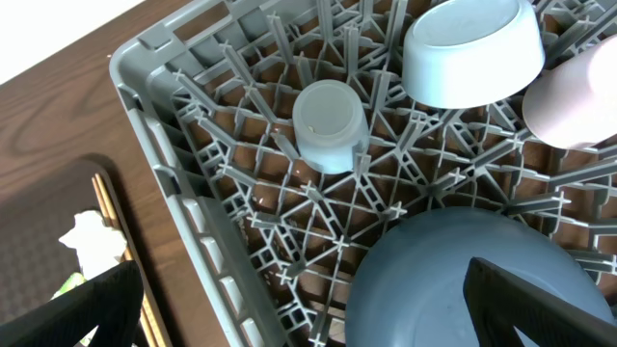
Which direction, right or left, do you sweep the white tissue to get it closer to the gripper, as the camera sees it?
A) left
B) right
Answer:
B
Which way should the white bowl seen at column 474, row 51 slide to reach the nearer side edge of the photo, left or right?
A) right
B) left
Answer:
A
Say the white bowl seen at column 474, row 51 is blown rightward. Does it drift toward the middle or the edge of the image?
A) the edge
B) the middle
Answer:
A
